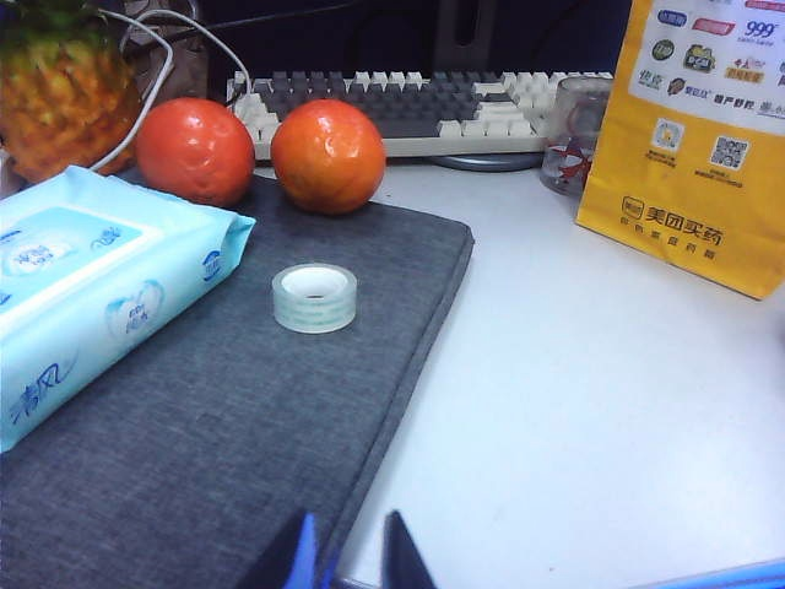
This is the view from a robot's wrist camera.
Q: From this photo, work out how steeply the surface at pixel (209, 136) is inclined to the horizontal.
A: 41 deg
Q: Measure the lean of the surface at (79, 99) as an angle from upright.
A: 12 deg
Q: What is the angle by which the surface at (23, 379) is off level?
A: 81 deg
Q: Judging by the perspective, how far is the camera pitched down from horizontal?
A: 36 deg
